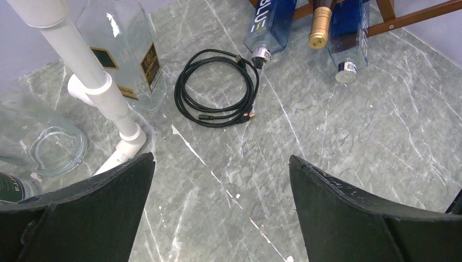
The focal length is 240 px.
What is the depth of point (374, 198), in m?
0.08
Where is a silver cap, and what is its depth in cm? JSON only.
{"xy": [345, 76], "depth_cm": 41.9}
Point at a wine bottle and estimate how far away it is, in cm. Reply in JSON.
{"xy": [321, 34], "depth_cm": 35.9}
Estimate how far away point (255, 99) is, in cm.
47.3
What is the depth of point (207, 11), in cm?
56.3
